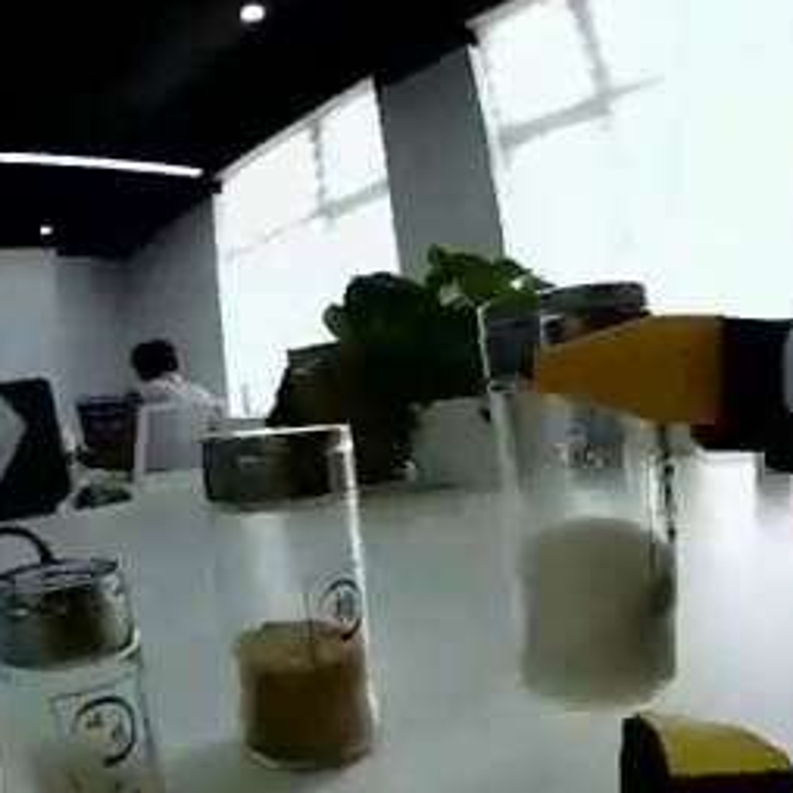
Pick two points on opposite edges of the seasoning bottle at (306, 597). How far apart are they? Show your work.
Real span ≈ 5.0 cm
Endpoints: (221, 605), (364, 593)
Apparent span = √((364 - 221)² + (605 - 593)²) = 144 px
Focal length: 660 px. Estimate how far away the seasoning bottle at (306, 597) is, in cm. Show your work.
Distance = focal length × real span / apparent span = 660 × 5.0 / 144 = 22.9 cm
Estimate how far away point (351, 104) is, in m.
3.348
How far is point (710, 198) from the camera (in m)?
1.935
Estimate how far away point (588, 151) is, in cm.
230.4
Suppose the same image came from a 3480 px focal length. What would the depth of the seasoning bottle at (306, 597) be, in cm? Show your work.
Distance = focal length × real span / apparent span = 3480 × 5.0 / 144 = 120.8 cm
